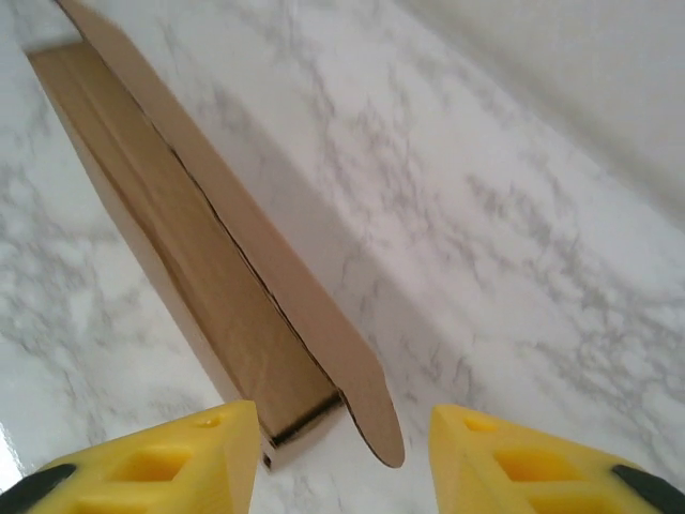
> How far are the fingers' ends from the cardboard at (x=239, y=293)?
12.0 cm.
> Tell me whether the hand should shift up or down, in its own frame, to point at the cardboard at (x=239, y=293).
Down.
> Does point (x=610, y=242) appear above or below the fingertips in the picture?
Above.
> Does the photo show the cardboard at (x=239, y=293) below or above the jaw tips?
Above.
